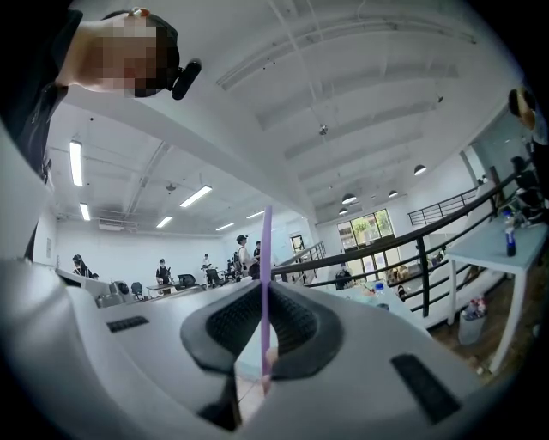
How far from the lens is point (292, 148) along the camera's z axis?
336.9 centimetres

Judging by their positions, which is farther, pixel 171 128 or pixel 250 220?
pixel 250 220

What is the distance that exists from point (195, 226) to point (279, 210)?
421.2 cm

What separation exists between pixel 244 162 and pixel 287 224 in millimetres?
4933

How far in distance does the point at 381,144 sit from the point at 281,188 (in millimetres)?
4558

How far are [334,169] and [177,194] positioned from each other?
5.759 m

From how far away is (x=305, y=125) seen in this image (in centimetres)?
267.7

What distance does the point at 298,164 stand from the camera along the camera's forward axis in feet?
13.476

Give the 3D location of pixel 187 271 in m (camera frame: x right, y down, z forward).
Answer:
(-3.785, 2.385, 5.029)

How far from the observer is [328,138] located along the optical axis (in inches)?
122.78

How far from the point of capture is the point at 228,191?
463.6 cm

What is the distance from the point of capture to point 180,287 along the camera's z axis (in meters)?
1.640

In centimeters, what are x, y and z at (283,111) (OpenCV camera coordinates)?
(23.5, -208.7, 208.5)

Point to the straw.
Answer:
(265, 259)

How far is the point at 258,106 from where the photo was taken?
6.370 ft

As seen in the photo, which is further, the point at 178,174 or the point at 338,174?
the point at 338,174

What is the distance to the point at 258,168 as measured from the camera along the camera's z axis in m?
1.699
